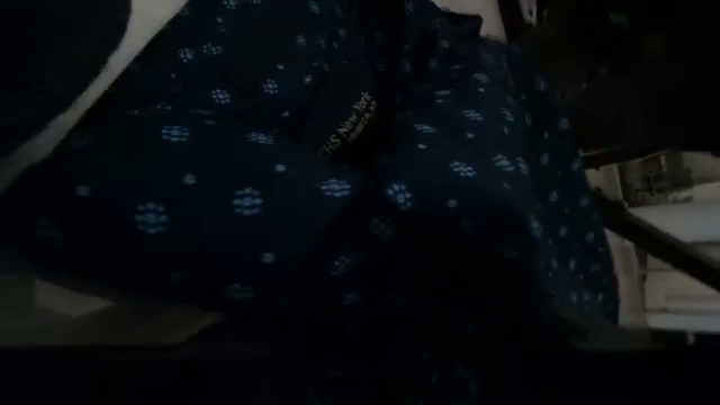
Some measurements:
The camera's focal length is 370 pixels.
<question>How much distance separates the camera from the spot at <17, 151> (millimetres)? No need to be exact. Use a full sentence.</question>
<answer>In camera coordinates, the spot at <17, 151> has a depth of 80 millimeters.</answer>
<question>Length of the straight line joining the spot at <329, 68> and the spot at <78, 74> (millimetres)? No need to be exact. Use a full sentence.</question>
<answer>The direct distance between the spot at <329, 68> and the spot at <78, 74> works out to 84 millimeters.</answer>
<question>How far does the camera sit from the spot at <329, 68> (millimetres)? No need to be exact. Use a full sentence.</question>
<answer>The depth of the spot at <329, 68> is 145 millimeters.</answer>
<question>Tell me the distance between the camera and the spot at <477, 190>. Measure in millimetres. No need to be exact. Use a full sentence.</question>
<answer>Seen from the camera, the spot at <477, 190> lies at a depth of 95 millimeters.</answer>
